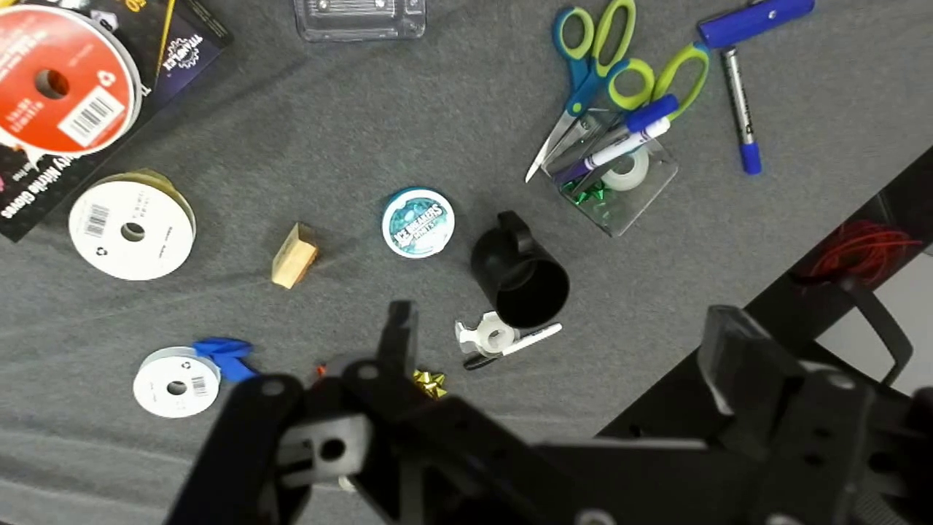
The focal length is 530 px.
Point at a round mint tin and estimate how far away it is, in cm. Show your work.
Location: (419, 212)
Edge pixels: (382, 223), (454, 223)
Size in pixels = 454 - 382 = 72 px
True size ≈ 7.7 cm
Distance = focal length * true size / size in pixels = 530 * 7.7 / 72 = 56.7 cm
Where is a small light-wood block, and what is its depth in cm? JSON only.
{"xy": [296, 254], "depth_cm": 51.3}
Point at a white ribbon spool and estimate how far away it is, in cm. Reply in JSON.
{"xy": [176, 385], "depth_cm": 58.4}
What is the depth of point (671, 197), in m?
0.665
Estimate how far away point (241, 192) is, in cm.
52.3
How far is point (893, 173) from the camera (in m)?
0.750
